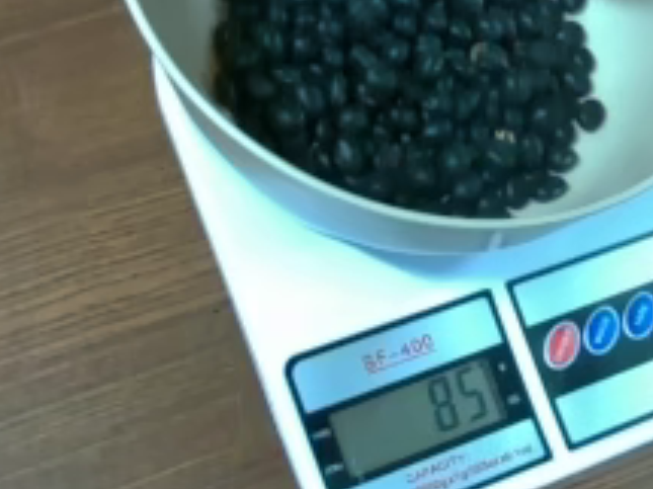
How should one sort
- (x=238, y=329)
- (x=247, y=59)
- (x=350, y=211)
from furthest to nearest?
(x=238, y=329)
(x=247, y=59)
(x=350, y=211)

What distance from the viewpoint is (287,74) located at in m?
0.283

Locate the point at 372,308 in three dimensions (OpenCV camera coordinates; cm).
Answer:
(1.4, 1.9, 29.4)

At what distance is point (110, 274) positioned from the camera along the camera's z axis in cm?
31.5

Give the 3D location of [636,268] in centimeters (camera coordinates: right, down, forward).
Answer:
(10.0, 0.8, 30.8)

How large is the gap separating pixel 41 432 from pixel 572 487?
6.43 inches

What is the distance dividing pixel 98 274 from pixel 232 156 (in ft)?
0.324

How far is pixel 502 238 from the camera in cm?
22.7

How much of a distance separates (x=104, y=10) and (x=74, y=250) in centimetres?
8.6

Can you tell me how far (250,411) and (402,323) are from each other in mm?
54

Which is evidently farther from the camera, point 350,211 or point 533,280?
point 533,280

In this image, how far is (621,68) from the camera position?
302 millimetres

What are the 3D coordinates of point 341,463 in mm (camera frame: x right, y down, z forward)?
(5, 63, 282)

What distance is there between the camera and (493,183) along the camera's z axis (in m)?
0.287

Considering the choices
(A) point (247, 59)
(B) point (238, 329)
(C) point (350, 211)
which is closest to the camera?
(C) point (350, 211)

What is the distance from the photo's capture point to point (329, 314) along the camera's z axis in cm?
29.2

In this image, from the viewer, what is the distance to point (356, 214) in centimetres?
22.3

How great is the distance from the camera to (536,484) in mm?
288

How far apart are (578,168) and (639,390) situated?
7.2 cm

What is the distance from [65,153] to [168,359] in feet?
0.248

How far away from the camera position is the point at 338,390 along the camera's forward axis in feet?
0.941

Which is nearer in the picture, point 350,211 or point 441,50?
point 350,211
